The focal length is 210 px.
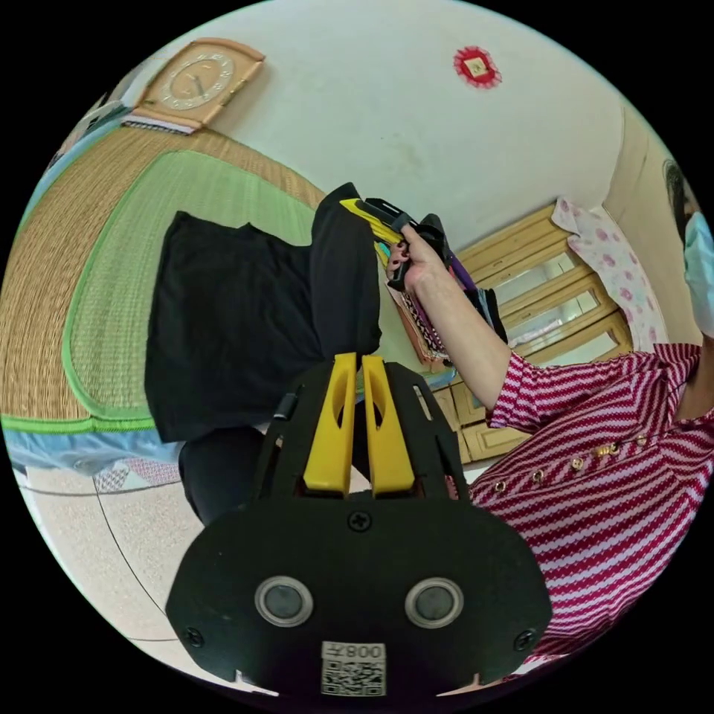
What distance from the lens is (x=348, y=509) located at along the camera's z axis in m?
0.051
